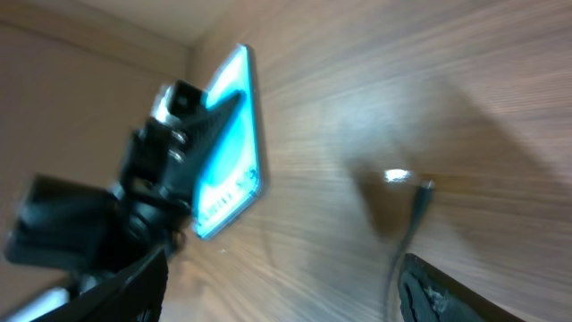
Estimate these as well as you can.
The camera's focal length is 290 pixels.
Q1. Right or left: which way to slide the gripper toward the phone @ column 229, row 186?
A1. left

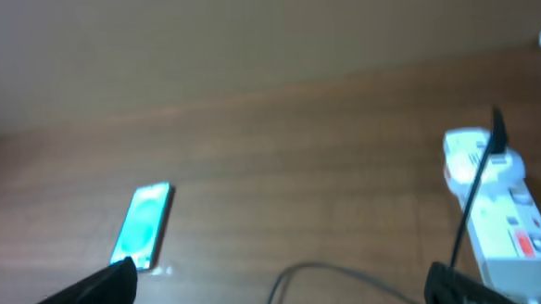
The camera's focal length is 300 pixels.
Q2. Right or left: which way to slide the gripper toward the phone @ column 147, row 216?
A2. left

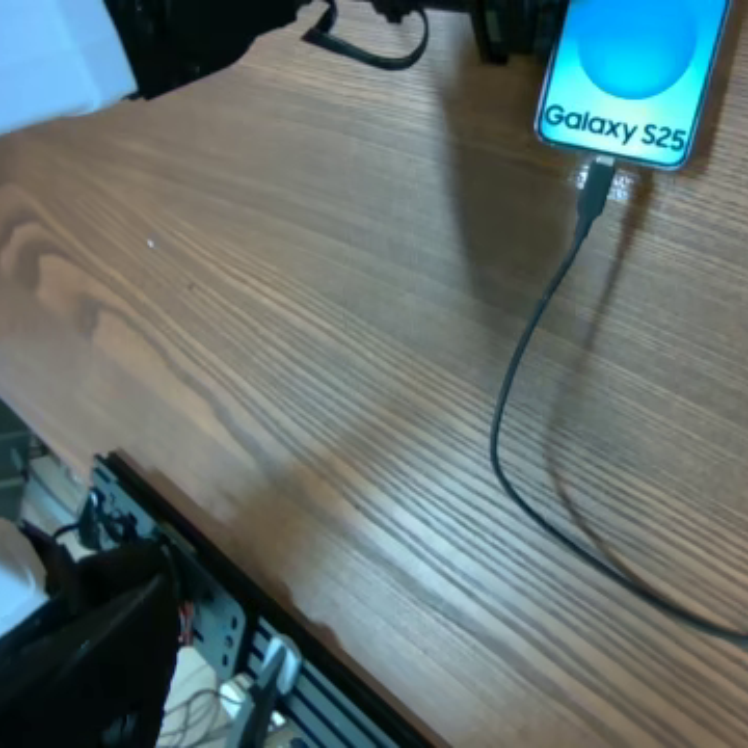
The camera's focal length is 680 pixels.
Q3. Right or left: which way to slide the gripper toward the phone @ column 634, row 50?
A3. right

